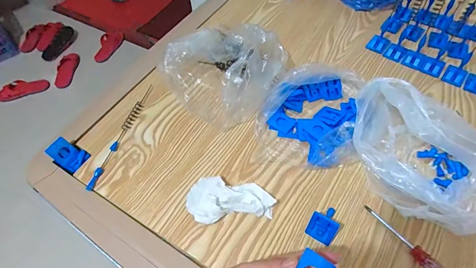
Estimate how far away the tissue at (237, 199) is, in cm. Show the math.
Edge pixels: (186, 208), (276, 200)
True size ≈ 12.8 cm
Size in the image = sqrt((276 - 186)^2 + (208 - 200)^2) = 90 px
Focal length ≈ 310 px
Depth = focal length * true size / size in the image = 310 * 12.8 / 90 = 44.1 cm
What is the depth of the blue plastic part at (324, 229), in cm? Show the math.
Edge pixels: (333, 208), (316, 240)
True size ≈ 4.8 cm
Size in the image = sqrt((333 - 316)^2 + (240 - 208)^2) = 36 px
Depth = focal length * true size / size in the image = 310 * 4.8 / 36 = 41.3 cm
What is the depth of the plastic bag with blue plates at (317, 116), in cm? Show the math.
Edge pixels: (256, 118), (356, 118)
True size ≈ 16.2 cm
Size in the image = 356 - 256 = 100 px
Depth = focal length * true size / size in the image = 310 * 16.2 / 100 = 50.2 cm
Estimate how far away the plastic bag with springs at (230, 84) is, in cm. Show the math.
Edge pixels: (253, 24), (194, 114)
True size ≈ 18.8 cm
Size in the image = sqrt((253 - 194)^2 + (114 - 24)^2) = 108 px
Depth = focal length * true size / size in the image = 310 * 18.8 / 108 = 54.0 cm
